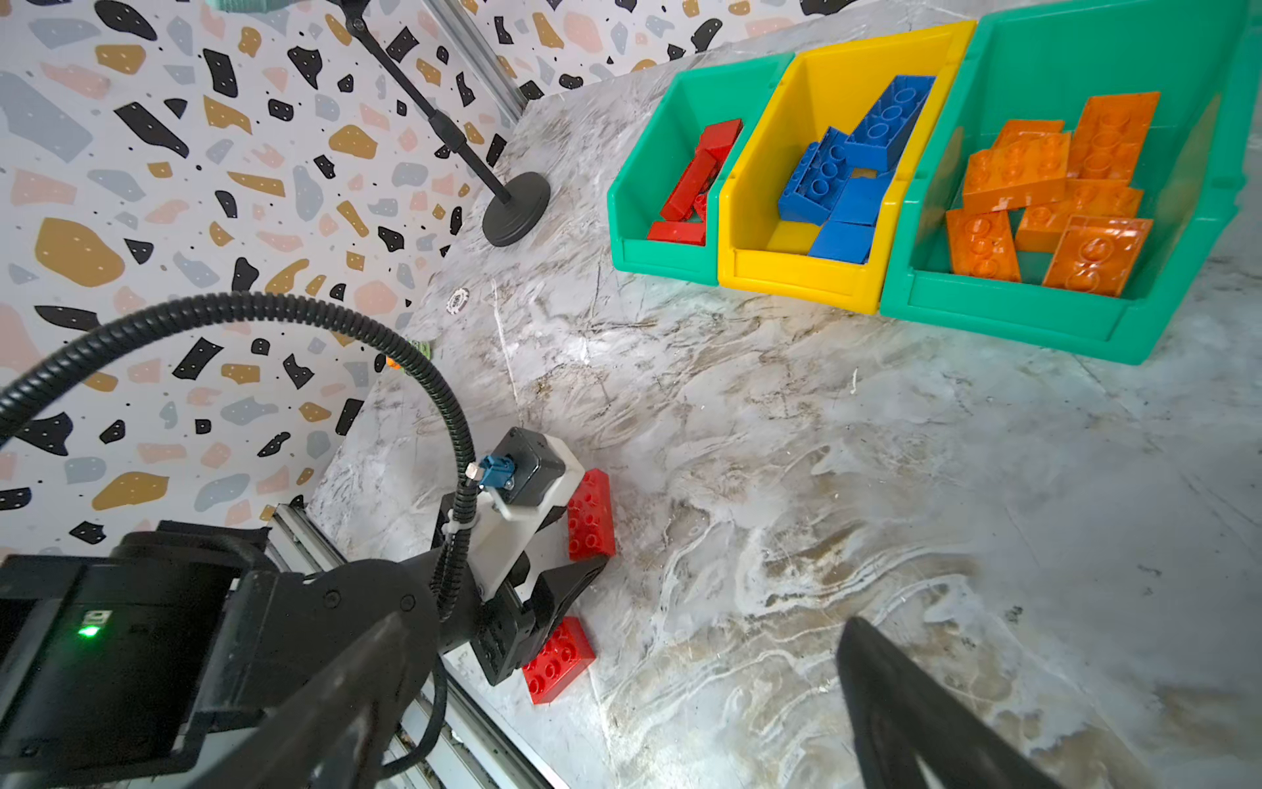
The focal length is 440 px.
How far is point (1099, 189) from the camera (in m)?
0.26
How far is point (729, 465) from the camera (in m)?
0.33
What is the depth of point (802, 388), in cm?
32.4
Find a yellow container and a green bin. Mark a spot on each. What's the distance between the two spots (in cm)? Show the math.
Yellow container: at (835, 80), depth ≈ 34.9 cm
Green bin: at (729, 91), depth ≈ 40.8 cm
Offset in the image plane ≈ 7.5 cm
Depth offset = 40.8 - 34.9 = 5.9 cm
Straight-line distance = √(offset in the image plane² + depth offset²) = √(7.5² + 5.9²) = 9.5 cm
